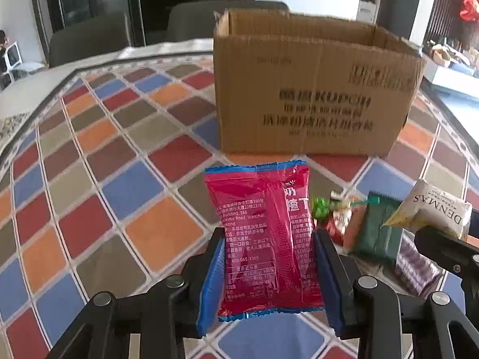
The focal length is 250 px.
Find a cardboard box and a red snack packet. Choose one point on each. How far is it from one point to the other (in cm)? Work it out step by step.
Cardboard box: at (299, 84), depth ~ 23.9 cm
Red snack packet: at (260, 204), depth ~ 11.2 cm
Gap in the image plane ~ 10.6 cm
Depth gap = 23.9 - 11.2 = 12.7 cm
Distance = sqrt(gap in the image plane**2 + depth gap**2) = sqrt(10.6**2 + 12.7**2) = 16.5 cm
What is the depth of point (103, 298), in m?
0.061
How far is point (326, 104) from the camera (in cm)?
25.7
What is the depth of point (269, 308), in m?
0.098
